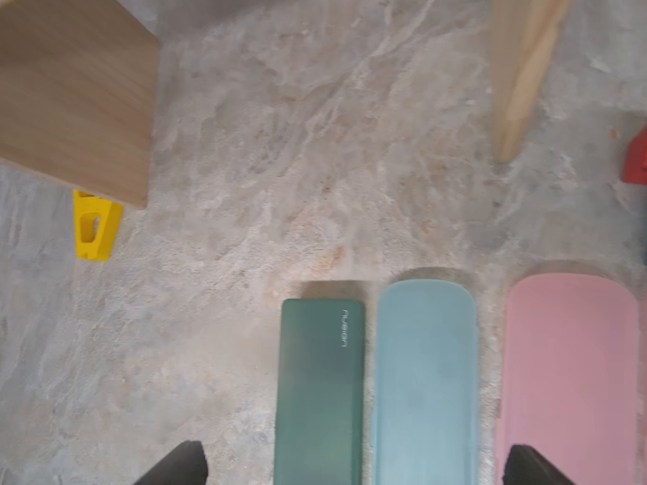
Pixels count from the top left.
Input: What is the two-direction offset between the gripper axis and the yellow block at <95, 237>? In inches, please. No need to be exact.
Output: left 13in; down 2in
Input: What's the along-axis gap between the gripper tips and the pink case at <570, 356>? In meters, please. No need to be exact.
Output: 0.11m
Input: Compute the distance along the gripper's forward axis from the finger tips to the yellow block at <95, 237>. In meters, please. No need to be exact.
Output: 0.30m
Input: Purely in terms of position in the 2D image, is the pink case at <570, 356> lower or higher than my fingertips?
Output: higher
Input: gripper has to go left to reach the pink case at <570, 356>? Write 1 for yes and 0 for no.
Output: 0
